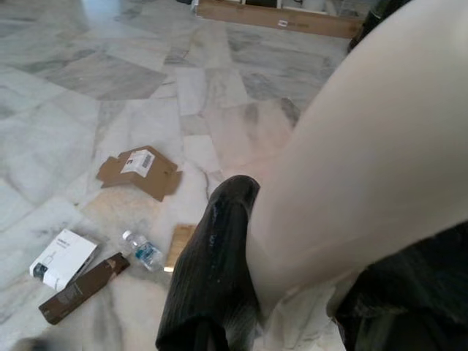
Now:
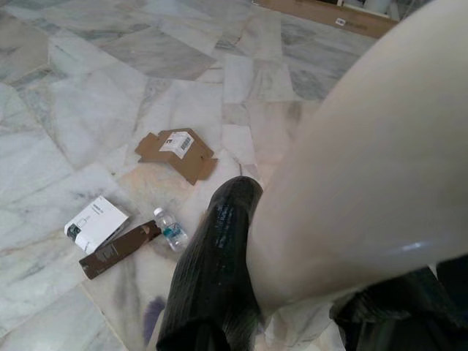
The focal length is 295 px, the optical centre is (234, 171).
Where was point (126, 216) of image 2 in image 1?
[94, 245]
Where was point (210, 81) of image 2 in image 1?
[165, 96]
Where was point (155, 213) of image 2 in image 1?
[124, 236]
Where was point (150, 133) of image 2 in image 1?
[109, 157]
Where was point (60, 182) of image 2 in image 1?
[19, 222]
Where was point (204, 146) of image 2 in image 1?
[166, 161]
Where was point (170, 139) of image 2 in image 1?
[130, 159]
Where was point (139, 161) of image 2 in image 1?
[102, 187]
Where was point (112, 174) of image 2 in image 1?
[75, 204]
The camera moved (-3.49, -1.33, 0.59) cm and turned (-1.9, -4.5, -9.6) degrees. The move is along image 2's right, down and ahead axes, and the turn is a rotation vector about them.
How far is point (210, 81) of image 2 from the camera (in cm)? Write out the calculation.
Same point in image 1: (165, 96)
Lens distortion: small
Corrected for the turn = (165, 96) rotated by (1.9, 4.5, 9.6) degrees = (203, 78)
Disparity in x = 203 - 210 = -7 px, too small to triangulate
Depth by eye ≈ 120.4 cm
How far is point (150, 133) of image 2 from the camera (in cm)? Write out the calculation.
Same point in image 1: (109, 157)
Lens distortion: small
Corrected for the turn = (109, 157) rotated by (1.9, 4.5, 9.6) degrees = (140, 130)
Disparity in x = 140 - 150 = -10 px
Pixels from centre = 140 - 234 = -94 px
Depth = (focal length · move right - pixels from centre · move ahead) / disparity = (295 · (-3.49) - (-94) · 0.59) / (-10) = (-1029.55 - (-55.46)) / (-10) = -974.09 / (-10) = 97.4 cm
